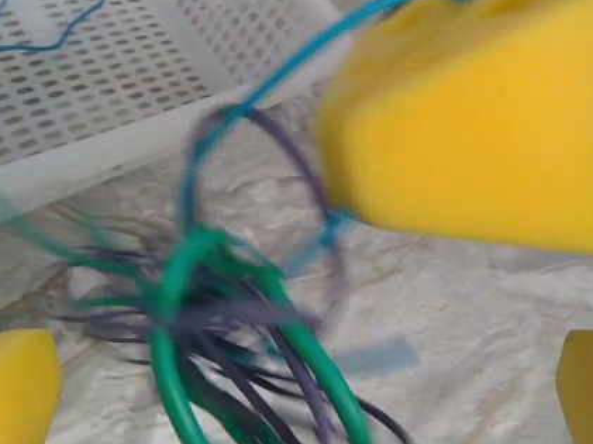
end effector to the white basket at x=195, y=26 axial (centimeters) ... 35.6
the white basket lateral displacement from the jaws (centimeters; positive means right) ... -8.6
